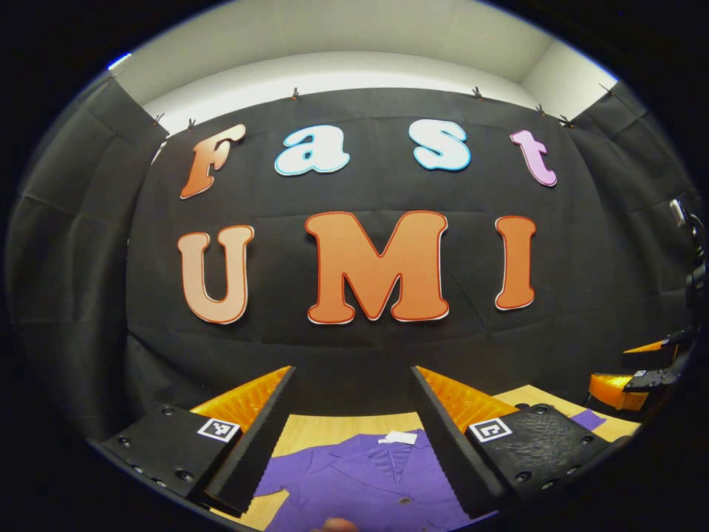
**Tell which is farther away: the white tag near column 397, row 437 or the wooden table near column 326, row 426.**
The wooden table.

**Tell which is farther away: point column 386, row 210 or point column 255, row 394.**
Point column 386, row 210.

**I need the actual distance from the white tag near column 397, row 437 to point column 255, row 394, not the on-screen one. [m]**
0.625 meters.

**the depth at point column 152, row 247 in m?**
0.670 meters.

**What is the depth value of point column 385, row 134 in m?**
0.671 meters.

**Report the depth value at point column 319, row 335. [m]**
0.620 meters.

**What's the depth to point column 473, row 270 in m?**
0.613 meters.

